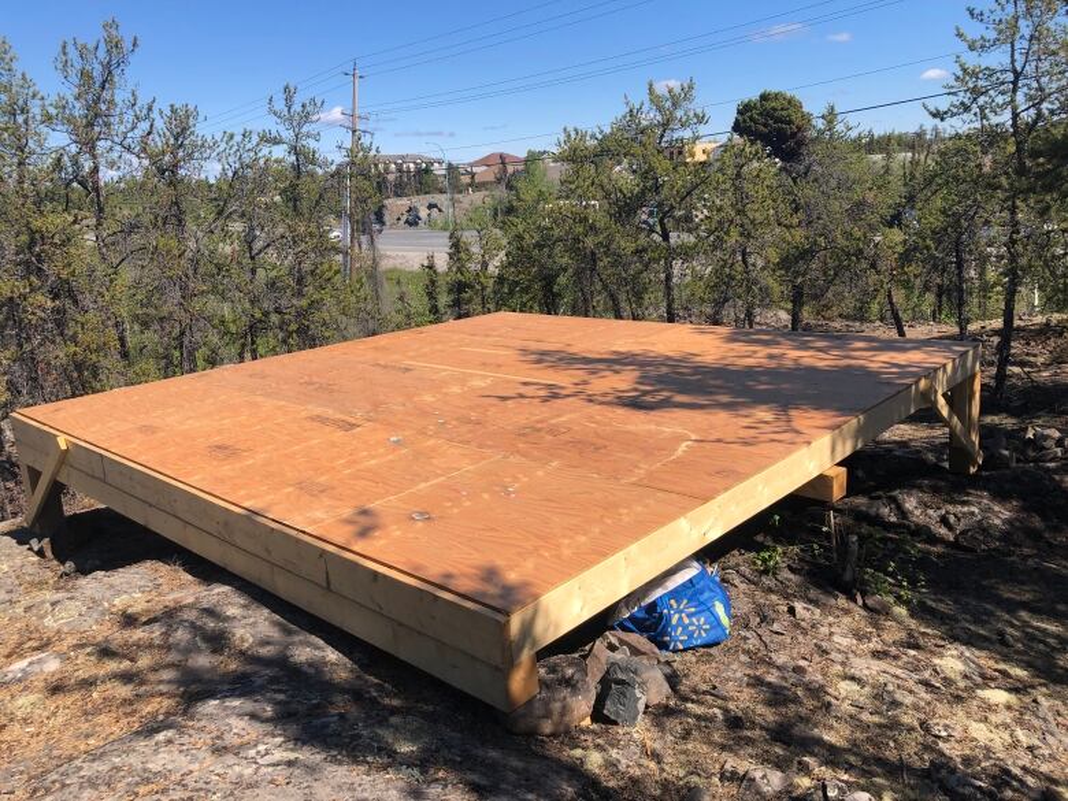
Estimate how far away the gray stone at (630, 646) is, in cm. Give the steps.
Opposite edges: (602, 638), (658, 648)
Physical size: about 30.5 cm
Size in pixels = sqrt((658 - 602)^2 + (648 - 638)^2) = 57 px
Focal length: about 760 px
Distance = focal length * physical size / size in pixels = 760 * 30.5 / 57 = 406.7 cm
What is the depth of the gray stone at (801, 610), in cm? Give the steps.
Opposite edges: (787, 607), (819, 617)
Physical size: about 21.3 cm
Size in pixels = sqrt((819 - 787)^2 + (617 - 607)^2) = 34 px
Distance = focal length * physical size / size in pixels = 760 * 21.3 / 34 = 476.1 cm
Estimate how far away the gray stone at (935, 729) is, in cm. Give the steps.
Opposite edges: (921, 727), (953, 732)
Physical size: about 15.6 cm
Size in pixels = sqrt((953 - 921)^2 + (732 - 727)^2) = 32 px
Distance = focal length * physical size / size in pixels = 760 * 15.6 / 32 = 370.5 cm
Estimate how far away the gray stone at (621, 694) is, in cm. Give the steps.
Opposite edges: (621, 661), (621, 726)
Physical size: about 29.0 cm
Size in pixels = 726 - 661 = 65 px
Distance = focal length * physical size / size in pixels = 760 * 29.0 / 65 = 339.1 cm
